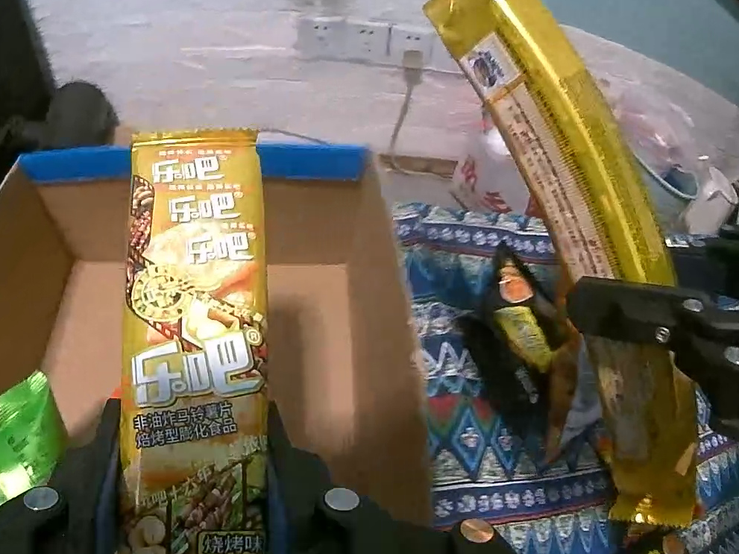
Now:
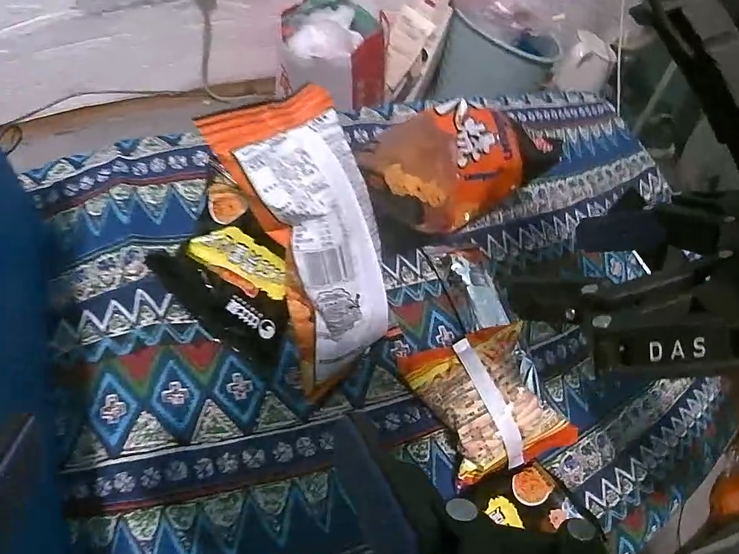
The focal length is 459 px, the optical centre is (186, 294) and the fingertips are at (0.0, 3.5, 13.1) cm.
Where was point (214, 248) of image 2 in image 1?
[510, 322]
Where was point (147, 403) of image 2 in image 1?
[448, 443]
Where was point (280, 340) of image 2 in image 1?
[537, 406]
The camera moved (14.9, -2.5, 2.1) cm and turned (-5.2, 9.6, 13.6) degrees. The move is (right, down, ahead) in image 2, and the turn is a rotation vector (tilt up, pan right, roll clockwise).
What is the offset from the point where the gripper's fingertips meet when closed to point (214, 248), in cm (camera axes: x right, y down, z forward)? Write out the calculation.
Same point in image 1: (510, 322)
Lens distortion: too large to triangulate
Depth by eye ≈ 25.6 cm
Right of the camera = (x - centre x) × depth / focal length = (214 - 186) × 25.6 / 459 = 1.6 cm
Down from the camera = (y - centre y) × depth / focal length = (248 - 294) × 25.6 / 459 = -2.6 cm
From the fingertips = (right, down, depth) - fingertips = (1.6, -2.6, 25.6) - (0.0, 3.5, 13.1) = (1.6, -6.1, 12.5) cm
Between the fingers? no
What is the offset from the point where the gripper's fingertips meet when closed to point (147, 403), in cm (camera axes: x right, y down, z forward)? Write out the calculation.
Same point in image 1: (448, 443)
Lens distortion: too large to triangulate
Depth by eye ≈ 23.9 cm
Right of the camera = (x - centre x) × depth / focal length = (147 - 186) × 23.9 / 459 = -2.0 cm
Down from the camera = (y - centre y) × depth / focal length = (403 - 294) × 23.9 / 459 = 5.7 cm
From the fingertips = (right, down, depth) - fingertips = (-2.0, 5.7, 23.9) - (0.0, 3.5, 13.1) = (-2.0, 2.2, 10.8) cm
Between the fingers? no
